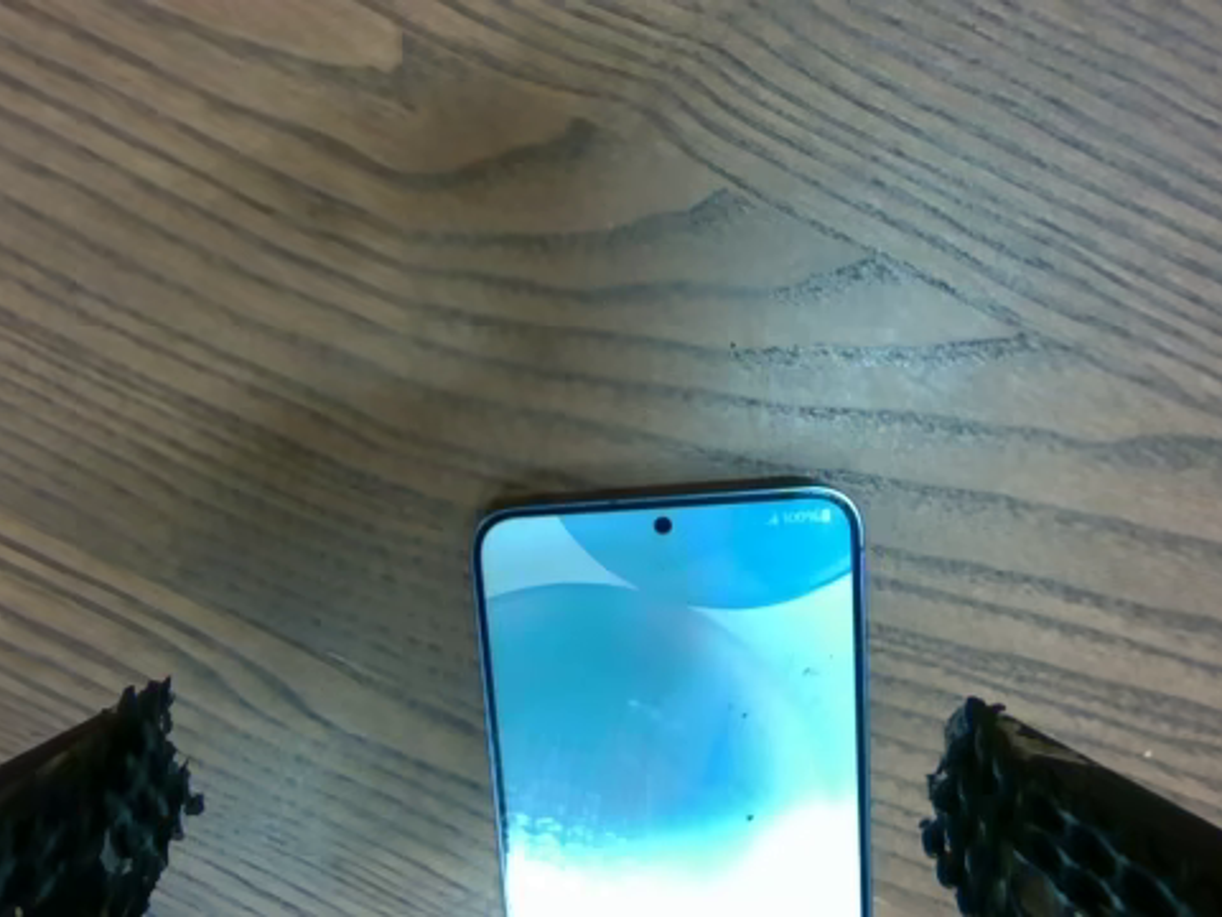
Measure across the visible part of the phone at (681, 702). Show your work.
Actual size: about 7.6 cm
Endpoints: (487, 707), (864, 699)
Size in the image = sqrt((864 - 487)^2 + (707 - 699)^2) = 377 px
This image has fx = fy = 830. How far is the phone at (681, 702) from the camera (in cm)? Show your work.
Depth = focal length * actual size / size in the image = 830 * 7.6 / 377 = 16.7 cm
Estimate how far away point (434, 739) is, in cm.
17.7
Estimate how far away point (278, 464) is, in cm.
17.0
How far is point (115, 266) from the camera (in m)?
0.166
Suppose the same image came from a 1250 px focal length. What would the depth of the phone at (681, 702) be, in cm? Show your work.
Depth = focal length * actual size / size in the image = 1250 * 7.6 / 377 = 25.2 cm
